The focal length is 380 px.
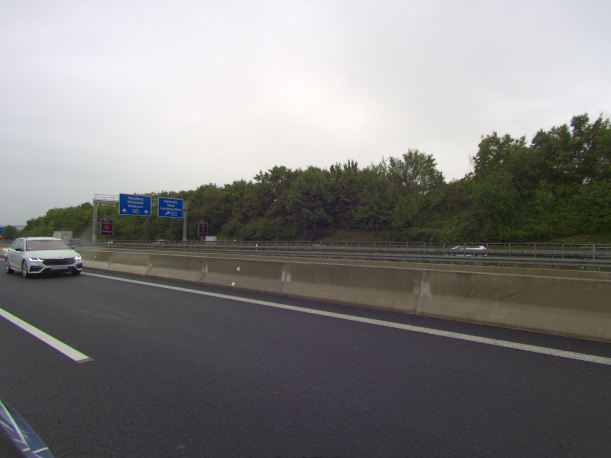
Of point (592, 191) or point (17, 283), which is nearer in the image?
point (17, 283)

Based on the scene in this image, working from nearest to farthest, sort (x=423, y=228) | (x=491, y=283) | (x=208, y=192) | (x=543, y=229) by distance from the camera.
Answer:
(x=491, y=283), (x=543, y=229), (x=423, y=228), (x=208, y=192)

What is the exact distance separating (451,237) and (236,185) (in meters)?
46.6

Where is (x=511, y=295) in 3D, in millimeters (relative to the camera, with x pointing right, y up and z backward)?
(3268, -1032, -5989)

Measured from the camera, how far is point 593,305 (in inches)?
208

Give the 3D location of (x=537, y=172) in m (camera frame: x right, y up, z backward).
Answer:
(24.50, 5.77, -39.80)

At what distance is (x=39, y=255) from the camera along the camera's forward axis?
49.4 ft

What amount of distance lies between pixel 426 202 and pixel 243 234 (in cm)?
3211

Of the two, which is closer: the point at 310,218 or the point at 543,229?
the point at 543,229

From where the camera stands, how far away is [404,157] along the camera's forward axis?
52.8 metres

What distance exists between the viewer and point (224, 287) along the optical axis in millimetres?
10585

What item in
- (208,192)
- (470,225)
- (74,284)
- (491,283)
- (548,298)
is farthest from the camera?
(208,192)

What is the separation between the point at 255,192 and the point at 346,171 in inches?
723

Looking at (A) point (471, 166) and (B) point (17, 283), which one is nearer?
(B) point (17, 283)

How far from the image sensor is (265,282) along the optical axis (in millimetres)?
9737

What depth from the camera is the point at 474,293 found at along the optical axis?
635cm

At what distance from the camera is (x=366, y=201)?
51.6 metres

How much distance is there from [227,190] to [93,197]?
23.8 metres

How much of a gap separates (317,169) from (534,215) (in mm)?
35242

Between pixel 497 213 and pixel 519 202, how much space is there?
10.5 ft

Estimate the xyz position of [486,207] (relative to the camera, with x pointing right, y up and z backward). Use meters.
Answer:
(19.38, 2.25, -40.50)

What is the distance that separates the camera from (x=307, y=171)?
64.4 m

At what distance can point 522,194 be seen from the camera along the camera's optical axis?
4095cm
